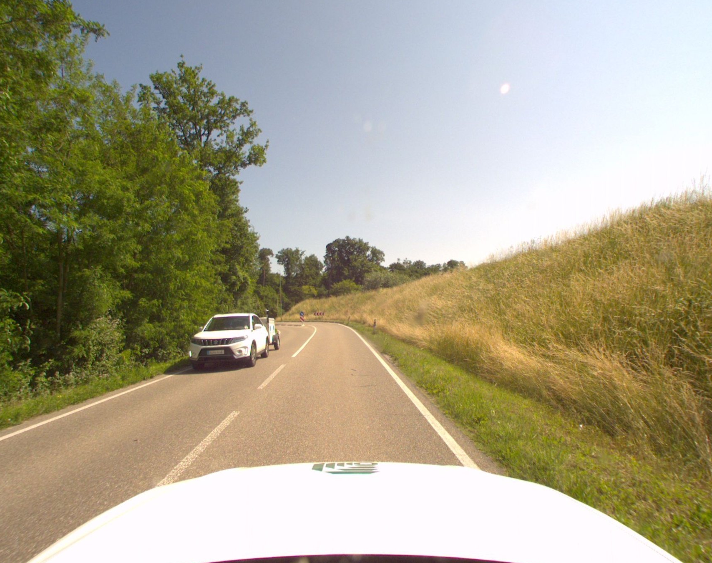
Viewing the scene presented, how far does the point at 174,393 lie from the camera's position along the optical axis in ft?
25.6

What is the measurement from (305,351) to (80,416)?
10.1m

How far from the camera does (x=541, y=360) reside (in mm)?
7757

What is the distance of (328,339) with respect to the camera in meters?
22.0

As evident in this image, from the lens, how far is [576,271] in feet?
41.7

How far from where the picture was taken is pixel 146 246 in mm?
16892

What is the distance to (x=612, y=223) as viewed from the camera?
1315 centimetres

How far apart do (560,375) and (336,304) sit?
64466mm

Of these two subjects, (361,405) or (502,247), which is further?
(502,247)

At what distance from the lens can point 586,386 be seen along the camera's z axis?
6581 mm

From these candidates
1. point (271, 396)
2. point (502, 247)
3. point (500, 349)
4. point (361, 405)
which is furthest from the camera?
point (502, 247)

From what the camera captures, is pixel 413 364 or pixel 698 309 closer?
pixel 698 309

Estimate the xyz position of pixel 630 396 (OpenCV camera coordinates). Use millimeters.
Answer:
(3674, 1533, 5517)

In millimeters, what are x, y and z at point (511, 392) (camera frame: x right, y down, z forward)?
(2732, 1952, 7148)

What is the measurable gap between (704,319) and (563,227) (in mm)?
13693

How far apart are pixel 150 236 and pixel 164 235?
3.63 ft

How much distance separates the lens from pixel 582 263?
12920mm

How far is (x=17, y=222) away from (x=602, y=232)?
17.3 metres

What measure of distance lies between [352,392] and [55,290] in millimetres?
12354

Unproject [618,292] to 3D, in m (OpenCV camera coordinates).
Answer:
(4.94, 0.24, 7.90)

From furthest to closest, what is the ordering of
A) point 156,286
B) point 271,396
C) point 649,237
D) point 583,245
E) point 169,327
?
point 156,286, point 169,327, point 583,245, point 649,237, point 271,396

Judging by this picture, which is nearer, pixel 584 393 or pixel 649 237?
pixel 584 393

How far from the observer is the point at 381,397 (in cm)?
694
